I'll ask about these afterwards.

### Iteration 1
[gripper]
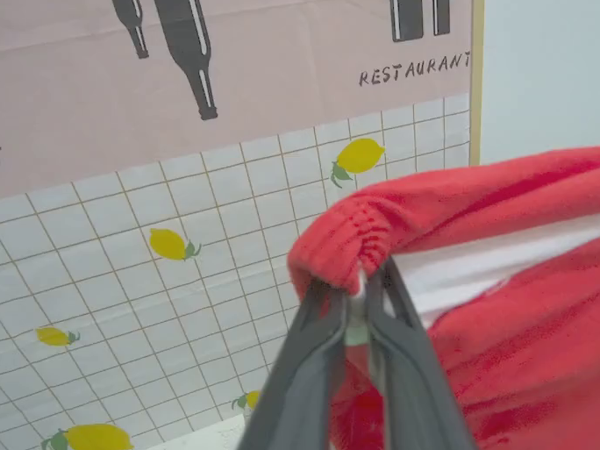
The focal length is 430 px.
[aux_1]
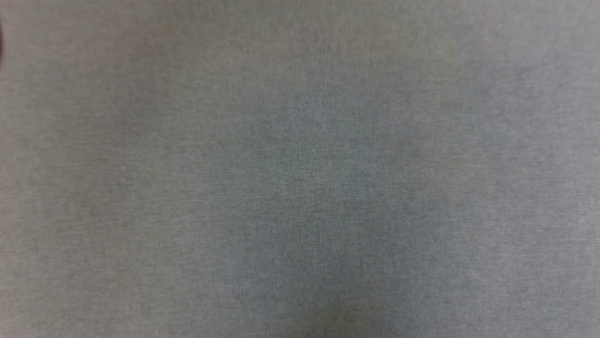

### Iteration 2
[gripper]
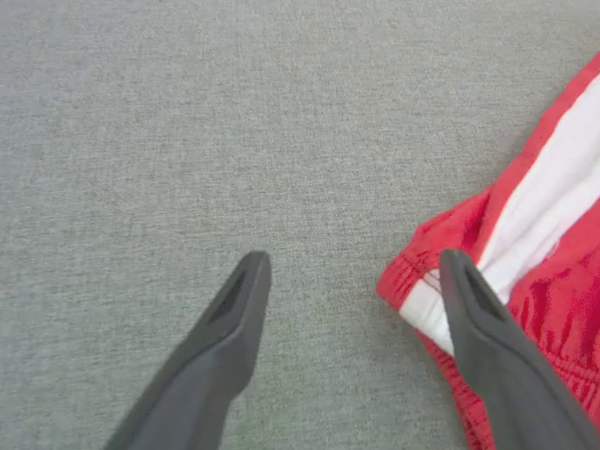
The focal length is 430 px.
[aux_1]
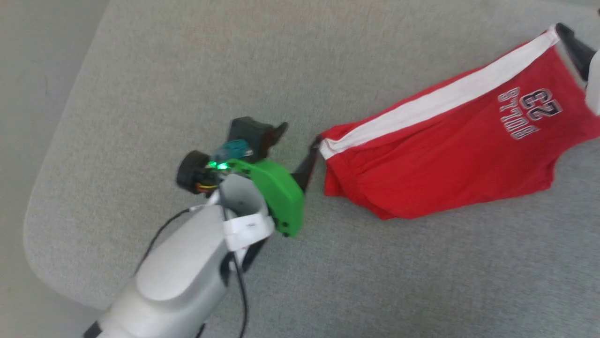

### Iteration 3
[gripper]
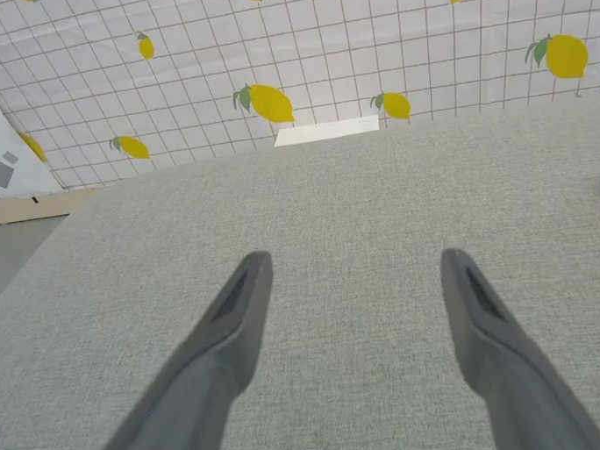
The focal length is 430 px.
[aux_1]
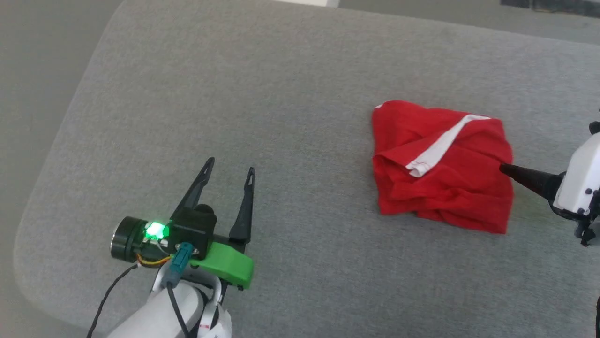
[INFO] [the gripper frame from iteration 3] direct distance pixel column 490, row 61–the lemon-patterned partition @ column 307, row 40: 357 mm
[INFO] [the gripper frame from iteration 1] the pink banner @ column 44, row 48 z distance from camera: 460 mm
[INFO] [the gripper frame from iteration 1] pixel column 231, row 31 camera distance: 503 mm
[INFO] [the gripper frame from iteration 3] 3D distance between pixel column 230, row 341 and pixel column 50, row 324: 273 mm
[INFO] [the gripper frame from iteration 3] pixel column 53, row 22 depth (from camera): 855 mm
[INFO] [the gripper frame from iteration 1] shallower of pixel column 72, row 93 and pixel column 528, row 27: Pixel column 72, row 93
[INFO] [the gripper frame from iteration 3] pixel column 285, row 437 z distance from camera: 188 mm
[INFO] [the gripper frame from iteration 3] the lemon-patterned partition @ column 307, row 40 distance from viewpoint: 825 mm
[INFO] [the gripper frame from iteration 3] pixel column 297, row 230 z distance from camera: 295 mm
